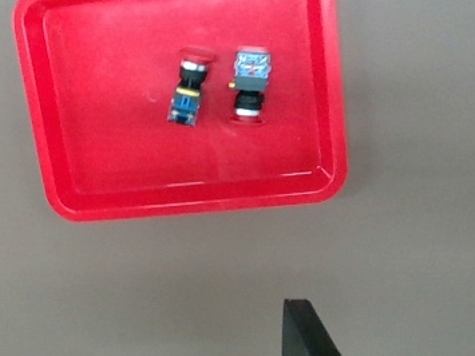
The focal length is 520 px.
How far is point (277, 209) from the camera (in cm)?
58.8
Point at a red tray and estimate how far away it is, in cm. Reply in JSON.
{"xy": [102, 40], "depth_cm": 57.0}
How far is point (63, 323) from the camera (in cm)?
65.5
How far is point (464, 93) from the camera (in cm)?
53.5
